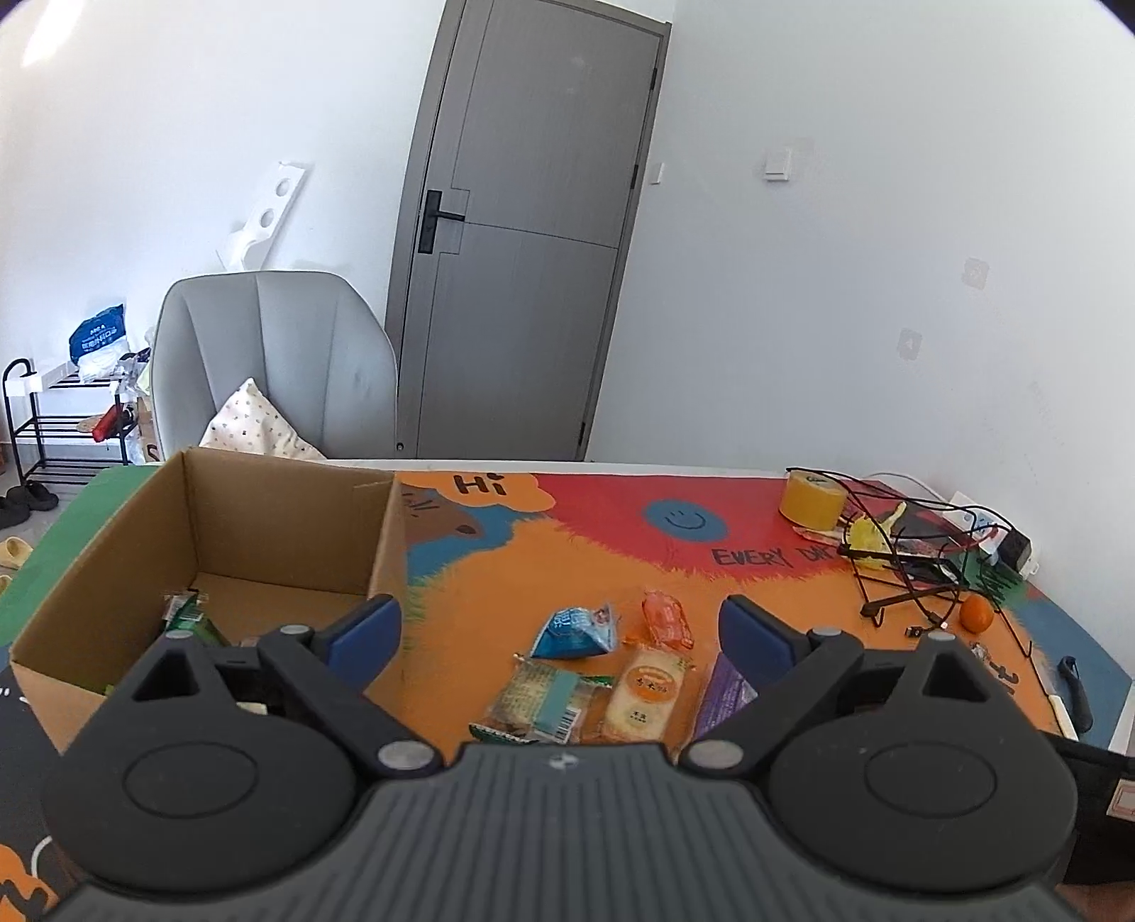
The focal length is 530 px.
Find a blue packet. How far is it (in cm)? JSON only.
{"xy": [577, 630], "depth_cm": 30.8}
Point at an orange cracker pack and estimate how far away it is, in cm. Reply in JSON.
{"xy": [645, 692], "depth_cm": 27.3}
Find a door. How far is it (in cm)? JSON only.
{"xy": [525, 283], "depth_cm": 179.2}
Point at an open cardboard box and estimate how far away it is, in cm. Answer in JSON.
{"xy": [212, 525], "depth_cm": 28.4}
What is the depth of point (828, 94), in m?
0.862
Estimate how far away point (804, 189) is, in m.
0.993
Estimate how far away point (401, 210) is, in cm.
153.8
